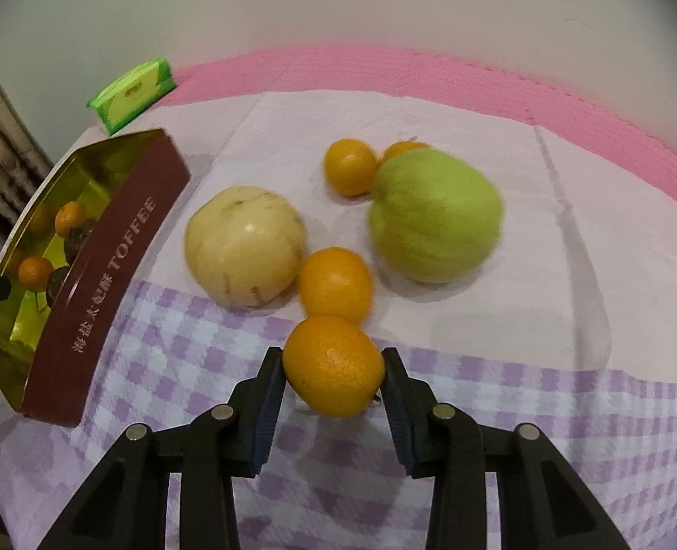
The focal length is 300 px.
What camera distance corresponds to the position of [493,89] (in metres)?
0.261

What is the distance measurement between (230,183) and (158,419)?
168 millimetres

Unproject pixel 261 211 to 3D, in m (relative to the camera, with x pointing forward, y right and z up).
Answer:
(0.128, -0.035, 0.029)

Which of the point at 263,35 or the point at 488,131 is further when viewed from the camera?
the point at 263,35

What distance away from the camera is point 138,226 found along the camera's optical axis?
170 millimetres

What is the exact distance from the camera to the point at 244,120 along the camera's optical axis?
25.1cm

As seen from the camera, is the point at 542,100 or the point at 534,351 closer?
the point at 534,351

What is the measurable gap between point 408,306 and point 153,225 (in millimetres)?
184

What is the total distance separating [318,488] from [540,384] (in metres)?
0.122

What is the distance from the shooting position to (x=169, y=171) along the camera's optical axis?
0.190m

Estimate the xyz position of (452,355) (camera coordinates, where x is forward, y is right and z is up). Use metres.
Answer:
(0.134, 0.056, -0.039)

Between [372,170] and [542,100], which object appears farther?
[542,100]

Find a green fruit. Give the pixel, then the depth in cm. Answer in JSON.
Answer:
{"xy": [434, 216], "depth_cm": 10.9}

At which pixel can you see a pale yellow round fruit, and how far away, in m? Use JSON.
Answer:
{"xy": [244, 242], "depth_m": 0.123}

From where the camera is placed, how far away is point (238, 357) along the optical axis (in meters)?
0.141

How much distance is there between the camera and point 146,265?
17.5cm

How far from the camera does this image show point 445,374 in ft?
0.426

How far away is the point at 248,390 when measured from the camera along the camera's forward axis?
3.36 inches

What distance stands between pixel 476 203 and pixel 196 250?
0.126m
